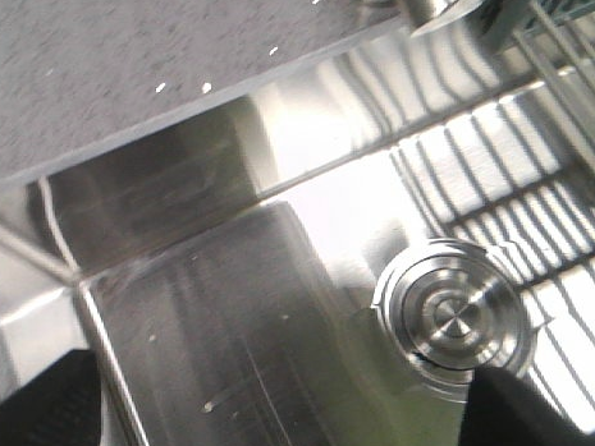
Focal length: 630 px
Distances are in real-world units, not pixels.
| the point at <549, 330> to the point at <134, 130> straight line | 0.396 metres |
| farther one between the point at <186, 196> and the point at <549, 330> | the point at <549, 330> |
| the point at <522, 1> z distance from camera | 0.419 metres |
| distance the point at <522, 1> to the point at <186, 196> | 0.259 metres |
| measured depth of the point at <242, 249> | 0.540 metres |
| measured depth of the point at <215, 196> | 0.490 metres |
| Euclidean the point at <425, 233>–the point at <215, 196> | 0.201 metres |
